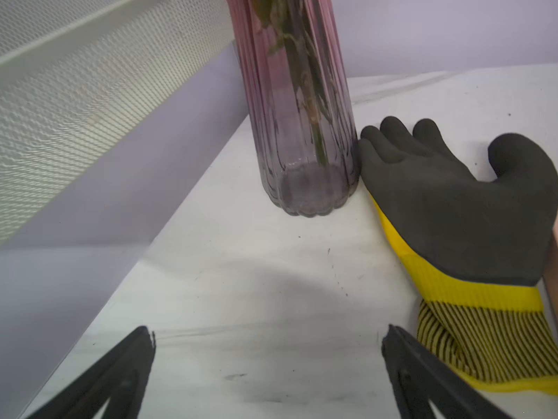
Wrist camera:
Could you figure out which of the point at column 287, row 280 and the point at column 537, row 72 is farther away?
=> the point at column 537, row 72
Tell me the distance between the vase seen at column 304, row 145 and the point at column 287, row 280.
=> 11.5 cm
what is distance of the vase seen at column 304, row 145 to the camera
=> 21.4 cm
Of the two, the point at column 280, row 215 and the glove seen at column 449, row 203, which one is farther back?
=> the point at column 280, row 215
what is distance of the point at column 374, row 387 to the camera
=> 15.3 cm
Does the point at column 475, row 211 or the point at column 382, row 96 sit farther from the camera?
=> the point at column 382, row 96
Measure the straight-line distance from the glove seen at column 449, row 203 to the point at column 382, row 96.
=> 23.3 cm
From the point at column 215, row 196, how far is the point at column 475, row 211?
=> 27.3 cm
